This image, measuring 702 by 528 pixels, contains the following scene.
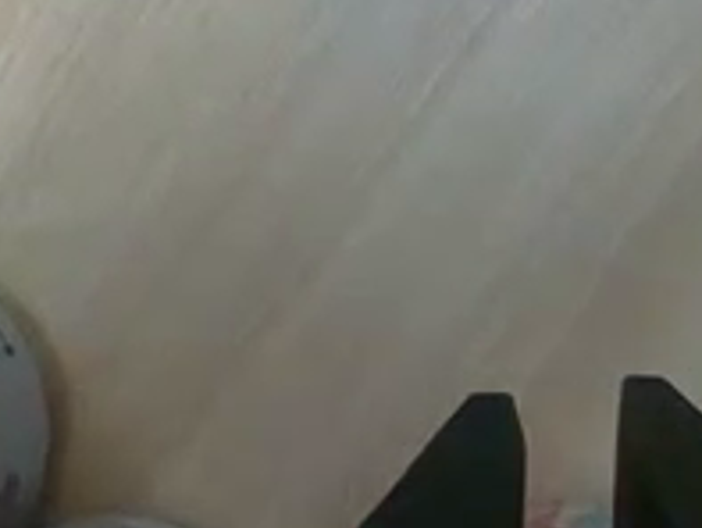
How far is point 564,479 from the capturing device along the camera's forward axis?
0.306 ft

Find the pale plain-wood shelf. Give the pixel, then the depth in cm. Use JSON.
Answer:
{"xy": [621, 62], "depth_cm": 19.7}

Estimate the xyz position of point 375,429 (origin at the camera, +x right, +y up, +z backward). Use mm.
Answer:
(5, -30, -213)

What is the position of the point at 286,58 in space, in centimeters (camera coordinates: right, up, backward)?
(-1.2, 3.8, -21.7)

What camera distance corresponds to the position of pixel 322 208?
21.5cm

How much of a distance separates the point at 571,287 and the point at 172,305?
0.08 m

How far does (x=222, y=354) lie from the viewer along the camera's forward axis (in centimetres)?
22.2

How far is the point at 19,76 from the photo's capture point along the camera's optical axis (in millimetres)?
235

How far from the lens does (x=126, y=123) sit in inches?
8.95

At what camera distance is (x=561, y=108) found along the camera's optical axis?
0.20m

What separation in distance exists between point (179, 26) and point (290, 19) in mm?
23

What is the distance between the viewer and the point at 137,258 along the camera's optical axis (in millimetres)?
227

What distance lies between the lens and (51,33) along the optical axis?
0.761 ft

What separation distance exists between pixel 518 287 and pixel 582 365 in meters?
0.02

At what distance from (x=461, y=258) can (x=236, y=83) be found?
0.05 meters
